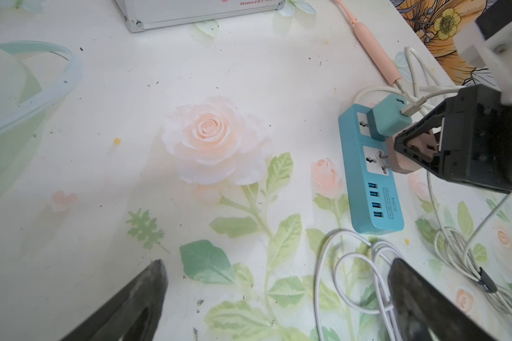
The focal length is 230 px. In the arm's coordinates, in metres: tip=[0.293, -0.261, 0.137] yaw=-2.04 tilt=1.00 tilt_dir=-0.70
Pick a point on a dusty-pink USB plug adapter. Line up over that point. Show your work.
Dusty-pink USB plug adapter: at (406, 163)
Spot straight below the gripper: (230, 273)
Gap right in the picture ≈ 0.182 m
Gap up in the picture ≈ 0.106 m
Picture right, in the arm's axes = (cos(yaw), sin(yaw)) = (cos(-2.04), sin(-2.04)) = (-0.452, -0.892)
Picture up, in the arm's axes = (-sin(yaw), cos(yaw)) = (0.892, -0.452)
Move = gap right × picture right + gap up × picture up = 0.182 × (-0.452, -0.892) + 0.106 × (0.892, -0.452) = (0.012, -0.210) m
Goal = tip + move = (0.293, -0.261) + (0.012, -0.210) = (0.305, -0.471) m
Length of the move = √(0.012² + (-0.210)²) = 0.210 m
Already lined up (within 0.02 m)? 0.210 ≥ 0.02, so no
